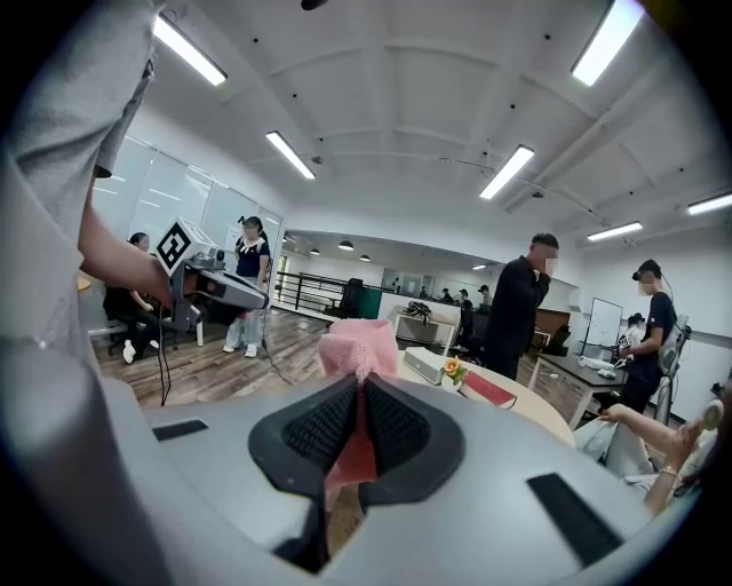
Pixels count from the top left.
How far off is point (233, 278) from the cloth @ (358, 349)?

28.7 cm.

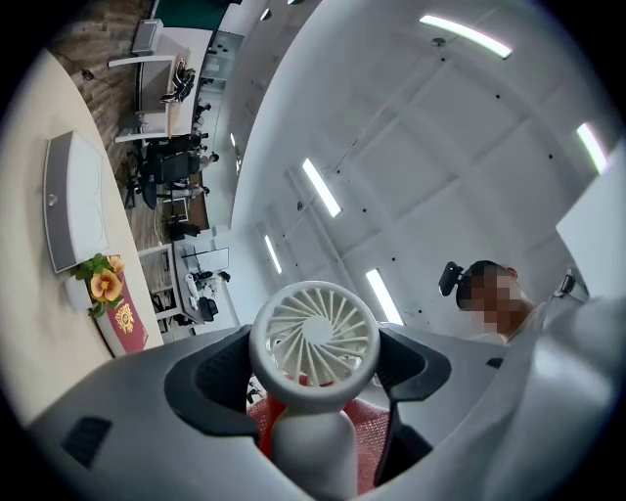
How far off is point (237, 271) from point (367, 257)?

408.6 cm.

